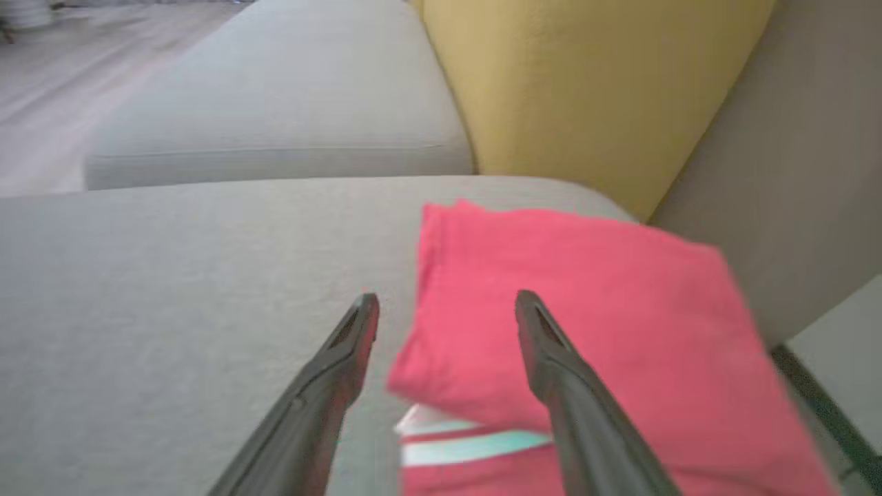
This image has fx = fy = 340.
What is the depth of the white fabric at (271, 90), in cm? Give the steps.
Physical span ≈ 51.2 cm
Edges: (134, 96), (445, 83)
Span in the image = √((445 − 134)² + (96 − 83)²) = 311 px
Depth = focal length × physical span / span in the image = 340 × 51.2 / 311 = 56.0 cm
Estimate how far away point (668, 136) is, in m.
0.448
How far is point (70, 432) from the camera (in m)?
0.157
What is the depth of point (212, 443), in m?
0.163
